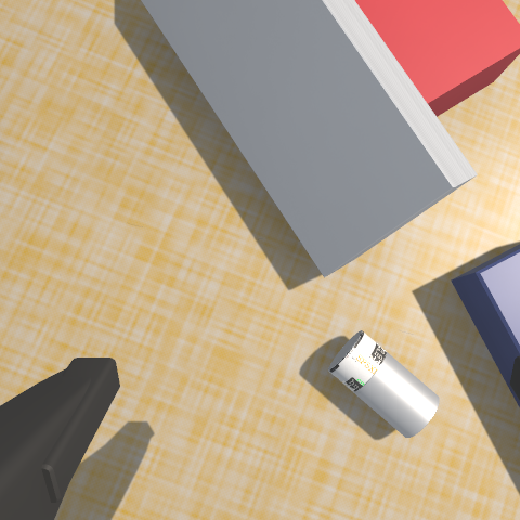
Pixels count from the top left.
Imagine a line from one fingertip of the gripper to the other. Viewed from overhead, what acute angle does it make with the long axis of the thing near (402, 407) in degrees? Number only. 41
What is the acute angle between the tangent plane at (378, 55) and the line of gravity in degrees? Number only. 49
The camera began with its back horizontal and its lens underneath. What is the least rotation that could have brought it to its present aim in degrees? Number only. 10
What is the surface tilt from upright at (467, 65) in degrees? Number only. 90
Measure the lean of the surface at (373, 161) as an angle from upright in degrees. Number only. 41
